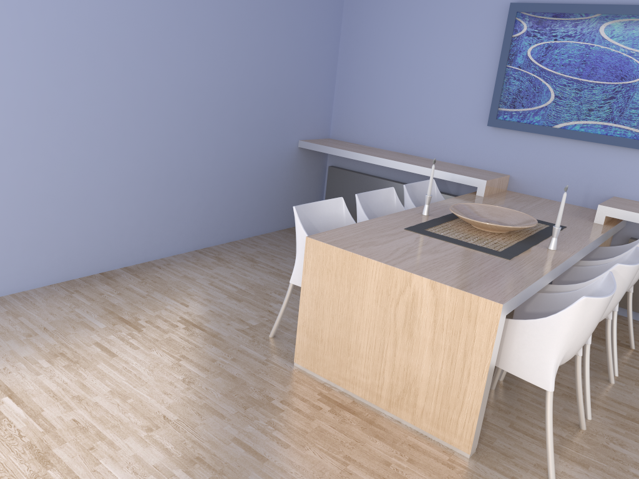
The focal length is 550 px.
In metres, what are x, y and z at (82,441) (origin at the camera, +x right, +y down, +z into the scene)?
(-0.95, 0.81, 2.22)

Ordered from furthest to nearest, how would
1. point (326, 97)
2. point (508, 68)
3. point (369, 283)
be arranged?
point (326, 97)
point (508, 68)
point (369, 283)

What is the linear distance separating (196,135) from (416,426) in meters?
2.70

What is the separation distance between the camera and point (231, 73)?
4.26 meters

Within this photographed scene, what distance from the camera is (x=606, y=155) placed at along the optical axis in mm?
3920

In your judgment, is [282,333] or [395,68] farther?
[395,68]

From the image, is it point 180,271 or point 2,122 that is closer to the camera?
point 2,122

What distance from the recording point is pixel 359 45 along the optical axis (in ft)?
16.5

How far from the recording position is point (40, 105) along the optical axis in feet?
10.6

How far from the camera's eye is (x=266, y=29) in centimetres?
442

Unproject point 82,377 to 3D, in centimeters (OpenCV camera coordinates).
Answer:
(-113, 66, 263)

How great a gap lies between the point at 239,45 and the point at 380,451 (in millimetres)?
3179

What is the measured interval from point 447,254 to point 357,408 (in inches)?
33.4

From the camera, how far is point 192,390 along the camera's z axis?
2.62m

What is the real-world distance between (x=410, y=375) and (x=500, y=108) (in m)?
2.61

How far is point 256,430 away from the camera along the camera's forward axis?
93.9 inches

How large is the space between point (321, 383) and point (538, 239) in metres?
1.44

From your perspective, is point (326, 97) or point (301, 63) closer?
point (301, 63)

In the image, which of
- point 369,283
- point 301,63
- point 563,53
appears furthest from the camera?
point 301,63

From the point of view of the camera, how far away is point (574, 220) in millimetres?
3629

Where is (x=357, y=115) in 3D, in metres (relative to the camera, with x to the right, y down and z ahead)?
(0.36, -1.16, 5.18)

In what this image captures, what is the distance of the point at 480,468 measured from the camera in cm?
230

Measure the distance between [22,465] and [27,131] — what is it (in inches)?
77.0
